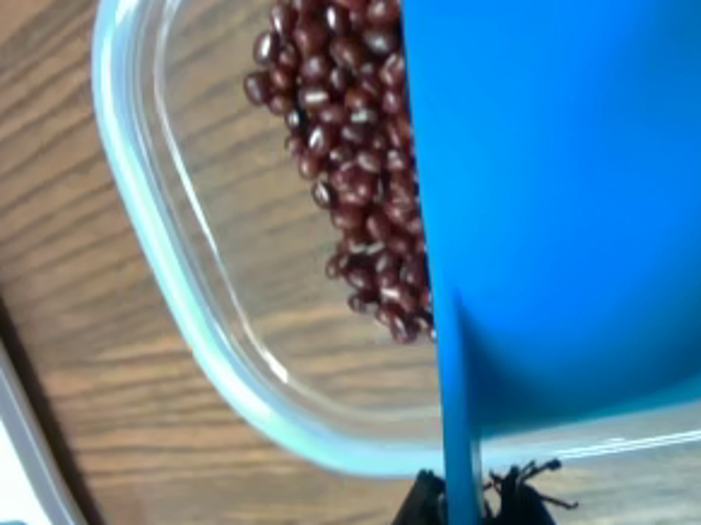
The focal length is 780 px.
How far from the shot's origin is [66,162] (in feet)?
0.90

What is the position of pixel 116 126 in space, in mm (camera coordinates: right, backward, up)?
(-44, -159, 26)

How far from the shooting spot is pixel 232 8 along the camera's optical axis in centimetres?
22.5

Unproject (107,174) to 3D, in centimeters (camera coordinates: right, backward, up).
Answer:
(-7.6, -26.8, 2.9)

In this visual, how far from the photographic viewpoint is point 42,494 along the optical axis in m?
0.31

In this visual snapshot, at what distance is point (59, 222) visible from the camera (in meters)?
0.28

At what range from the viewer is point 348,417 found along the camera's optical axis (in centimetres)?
25.3

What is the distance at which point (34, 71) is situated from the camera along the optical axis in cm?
26.8

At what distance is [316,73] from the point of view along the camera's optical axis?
171 mm

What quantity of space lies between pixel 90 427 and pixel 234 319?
8.9cm

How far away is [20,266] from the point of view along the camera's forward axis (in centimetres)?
30.1

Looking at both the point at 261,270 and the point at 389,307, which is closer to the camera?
the point at 389,307

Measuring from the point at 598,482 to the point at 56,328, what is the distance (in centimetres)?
19.8

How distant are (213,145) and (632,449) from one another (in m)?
0.15

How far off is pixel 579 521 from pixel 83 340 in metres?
0.18

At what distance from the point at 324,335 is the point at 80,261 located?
0.09 metres

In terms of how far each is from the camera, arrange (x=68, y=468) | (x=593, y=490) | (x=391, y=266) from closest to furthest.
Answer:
(x=391, y=266)
(x=593, y=490)
(x=68, y=468)

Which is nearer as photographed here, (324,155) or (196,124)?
(324,155)

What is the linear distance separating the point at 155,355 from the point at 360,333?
0.270 feet

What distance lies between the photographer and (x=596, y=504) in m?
0.22

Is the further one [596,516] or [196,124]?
[196,124]

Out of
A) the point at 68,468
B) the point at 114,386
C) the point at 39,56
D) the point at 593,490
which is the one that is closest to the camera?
the point at 593,490

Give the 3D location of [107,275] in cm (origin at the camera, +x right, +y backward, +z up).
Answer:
(-8.0, -28.3, -0.4)
